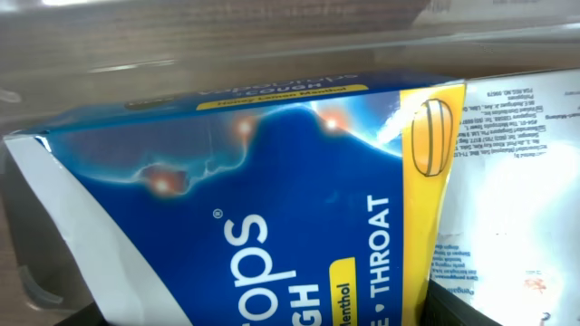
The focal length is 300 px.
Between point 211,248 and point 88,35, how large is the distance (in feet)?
0.483

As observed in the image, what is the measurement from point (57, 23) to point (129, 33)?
4.0 centimetres

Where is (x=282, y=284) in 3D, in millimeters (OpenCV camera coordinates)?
(-1, 24, 58)

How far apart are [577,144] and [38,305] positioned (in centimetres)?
26.6

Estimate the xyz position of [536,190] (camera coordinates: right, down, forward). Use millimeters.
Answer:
(73, 8, 85)

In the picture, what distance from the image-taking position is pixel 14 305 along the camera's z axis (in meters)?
0.178

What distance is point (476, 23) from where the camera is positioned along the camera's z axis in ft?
0.395

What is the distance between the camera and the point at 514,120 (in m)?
0.083

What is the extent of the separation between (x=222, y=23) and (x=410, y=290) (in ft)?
0.426

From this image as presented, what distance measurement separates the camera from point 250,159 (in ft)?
0.174

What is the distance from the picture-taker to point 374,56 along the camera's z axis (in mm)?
127

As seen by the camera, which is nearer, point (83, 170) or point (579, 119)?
point (83, 170)

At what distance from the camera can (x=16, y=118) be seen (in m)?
0.157

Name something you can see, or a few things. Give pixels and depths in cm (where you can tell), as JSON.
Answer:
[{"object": "clear container", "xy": [271, 41]}, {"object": "blue throat-lozenge pack", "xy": [271, 208], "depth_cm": 5.5}, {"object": "white box", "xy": [507, 172], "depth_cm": 8.6}]

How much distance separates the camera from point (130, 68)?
0.144 m

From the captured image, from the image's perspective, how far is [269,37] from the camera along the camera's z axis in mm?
133

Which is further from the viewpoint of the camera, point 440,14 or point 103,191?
point 440,14

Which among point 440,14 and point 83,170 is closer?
point 83,170
